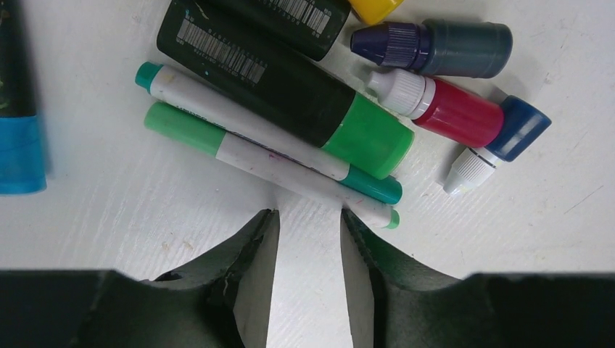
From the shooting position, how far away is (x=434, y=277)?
0.073 m

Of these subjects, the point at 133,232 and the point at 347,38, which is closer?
the point at 347,38

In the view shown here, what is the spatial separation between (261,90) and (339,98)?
0.097 ft

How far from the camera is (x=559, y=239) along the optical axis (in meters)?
0.187

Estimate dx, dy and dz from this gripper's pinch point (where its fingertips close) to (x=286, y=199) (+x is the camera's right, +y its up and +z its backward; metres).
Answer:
(-0.011, 0.008, -0.004)

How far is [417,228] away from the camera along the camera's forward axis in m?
0.170

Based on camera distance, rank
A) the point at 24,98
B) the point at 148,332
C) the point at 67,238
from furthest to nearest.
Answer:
the point at 67,238
the point at 24,98
the point at 148,332

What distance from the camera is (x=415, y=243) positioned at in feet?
0.573

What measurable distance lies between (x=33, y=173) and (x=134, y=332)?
125 millimetres

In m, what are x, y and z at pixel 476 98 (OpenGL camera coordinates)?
(0.068, 0.032, -0.129)

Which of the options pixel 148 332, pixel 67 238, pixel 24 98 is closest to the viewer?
pixel 148 332

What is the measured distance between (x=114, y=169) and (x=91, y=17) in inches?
2.36

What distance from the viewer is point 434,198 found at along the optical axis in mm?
164

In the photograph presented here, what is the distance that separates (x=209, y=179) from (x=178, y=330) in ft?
0.330

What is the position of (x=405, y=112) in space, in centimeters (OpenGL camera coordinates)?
(3.8, 2.6, -12.7)

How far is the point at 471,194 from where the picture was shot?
166 millimetres

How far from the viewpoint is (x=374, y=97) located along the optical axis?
0.443 feet

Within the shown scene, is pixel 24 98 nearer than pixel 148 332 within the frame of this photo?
No

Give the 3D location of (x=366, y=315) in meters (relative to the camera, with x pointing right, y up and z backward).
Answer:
(0.014, -0.035, -0.081)

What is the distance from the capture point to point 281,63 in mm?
116

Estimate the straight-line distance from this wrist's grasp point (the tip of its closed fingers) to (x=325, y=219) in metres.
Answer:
0.014

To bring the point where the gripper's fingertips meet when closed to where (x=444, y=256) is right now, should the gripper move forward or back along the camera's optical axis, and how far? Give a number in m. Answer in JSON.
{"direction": "forward", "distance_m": 0.032}

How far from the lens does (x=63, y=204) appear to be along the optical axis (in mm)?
140

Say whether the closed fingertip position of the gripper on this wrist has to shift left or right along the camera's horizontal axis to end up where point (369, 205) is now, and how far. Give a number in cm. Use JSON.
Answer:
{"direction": "right", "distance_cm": 2.8}

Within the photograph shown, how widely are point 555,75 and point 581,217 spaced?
92 millimetres

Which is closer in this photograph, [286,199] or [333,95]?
[333,95]

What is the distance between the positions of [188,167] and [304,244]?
0.070 meters
